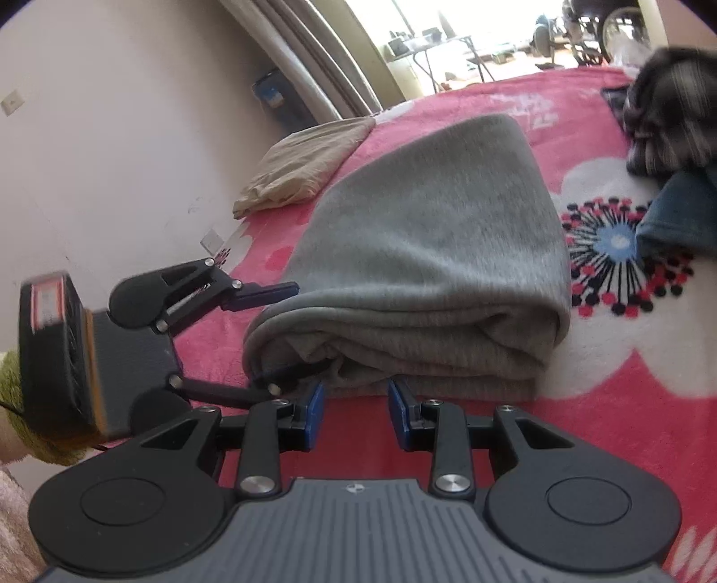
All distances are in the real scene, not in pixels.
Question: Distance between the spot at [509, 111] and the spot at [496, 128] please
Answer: about 247 mm

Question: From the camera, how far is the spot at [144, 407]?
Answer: about 162 mm

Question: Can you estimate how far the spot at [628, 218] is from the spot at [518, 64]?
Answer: about 2728 mm

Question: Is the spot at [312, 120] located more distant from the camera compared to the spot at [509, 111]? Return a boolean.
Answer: true

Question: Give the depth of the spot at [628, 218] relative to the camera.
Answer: about 199 mm

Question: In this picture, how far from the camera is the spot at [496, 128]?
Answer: about 234 mm

